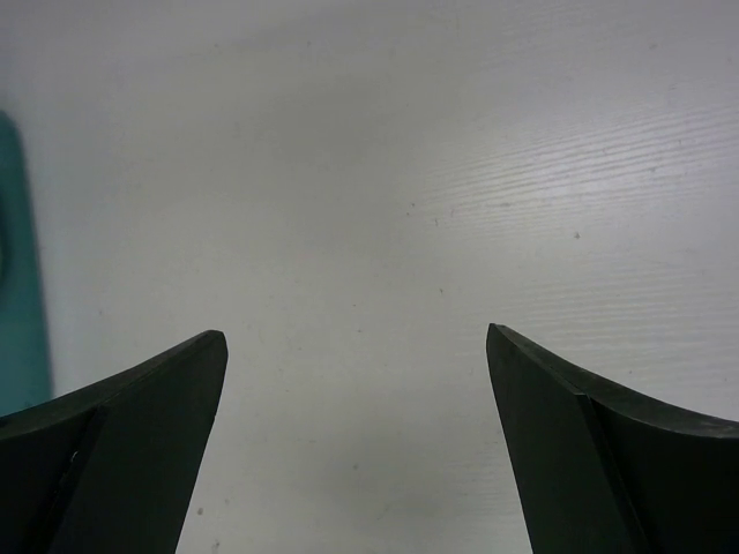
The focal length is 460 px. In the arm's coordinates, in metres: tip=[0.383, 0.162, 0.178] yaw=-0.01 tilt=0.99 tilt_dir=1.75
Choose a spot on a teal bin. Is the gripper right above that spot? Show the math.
Teal bin: pixel (24, 349)
Spot straight below the gripper: (429, 331)
Gap right in the picture ≈ -0.316 m
Gap up in the picture ≈ -0.013 m
Picture right, in the arm's axes = (cos(yaw), sin(yaw)) = (cos(-0.01), sin(-0.01)) = (1.000, -0.010)
Picture up, in the arm's axes = (-sin(yaw), cos(yaw)) = (0.010, 1.000)
Move = gap right × picture right + gap up × picture up = -0.316 × (1.000, -0.010) + (-0.013) × (0.010, 1.000) = (-0.316, -0.010) m
Goal = tip + move = (0.383, 0.162) + (-0.316, -0.010) = (0.067, 0.152) m
Length of the move = √((-0.316)² + (-0.010)²) = 0.316 m
Lined up (within 0.02 m)? 0.316 ≥ 0.02, so no
